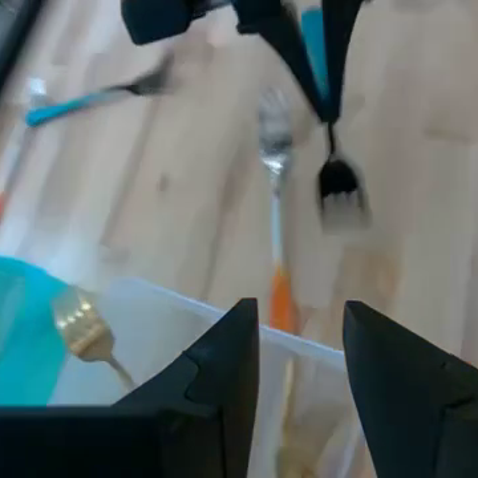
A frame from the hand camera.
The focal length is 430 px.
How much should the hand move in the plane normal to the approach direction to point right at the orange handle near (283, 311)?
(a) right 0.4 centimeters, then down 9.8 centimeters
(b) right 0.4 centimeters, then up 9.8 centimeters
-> a
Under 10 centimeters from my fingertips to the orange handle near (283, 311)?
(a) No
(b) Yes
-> a
